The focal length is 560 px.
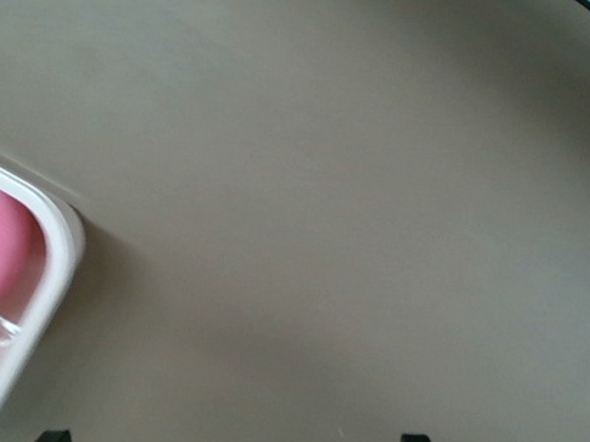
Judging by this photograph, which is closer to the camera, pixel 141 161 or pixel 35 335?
pixel 35 335

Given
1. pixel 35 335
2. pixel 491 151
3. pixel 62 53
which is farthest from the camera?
pixel 491 151

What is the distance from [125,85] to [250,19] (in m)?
0.138

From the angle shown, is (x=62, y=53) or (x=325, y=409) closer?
(x=62, y=53)

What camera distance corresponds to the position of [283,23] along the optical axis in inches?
21.78

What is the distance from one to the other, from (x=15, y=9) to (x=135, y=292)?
0.972 ft

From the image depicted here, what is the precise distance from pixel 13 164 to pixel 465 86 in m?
0.457

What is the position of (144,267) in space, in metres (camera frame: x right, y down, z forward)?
(-0.153, 0.047, 0.557)

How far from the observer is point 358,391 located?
0.584 m

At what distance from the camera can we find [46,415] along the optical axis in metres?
0.558

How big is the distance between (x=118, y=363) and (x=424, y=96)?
414 mm

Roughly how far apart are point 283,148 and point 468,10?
0.231 metres

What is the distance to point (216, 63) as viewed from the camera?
1.805 ft

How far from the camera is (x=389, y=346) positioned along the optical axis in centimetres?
58.4

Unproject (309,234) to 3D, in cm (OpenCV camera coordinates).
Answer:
(1.4, 1.4, 56.9)

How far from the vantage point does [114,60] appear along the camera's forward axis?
541 mm

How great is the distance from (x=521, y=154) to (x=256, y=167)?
27.4 cm

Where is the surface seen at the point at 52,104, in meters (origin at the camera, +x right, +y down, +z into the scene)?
(-0.237, -0.114, 0.539)

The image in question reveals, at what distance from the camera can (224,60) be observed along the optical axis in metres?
0.551

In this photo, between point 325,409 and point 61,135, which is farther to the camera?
point 325,409

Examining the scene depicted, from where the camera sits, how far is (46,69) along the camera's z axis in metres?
0.536

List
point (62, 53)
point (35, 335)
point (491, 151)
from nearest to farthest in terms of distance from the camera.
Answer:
point (35, 335) < point (62, 53) < point (491, 151)

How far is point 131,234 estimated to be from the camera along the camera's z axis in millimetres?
554
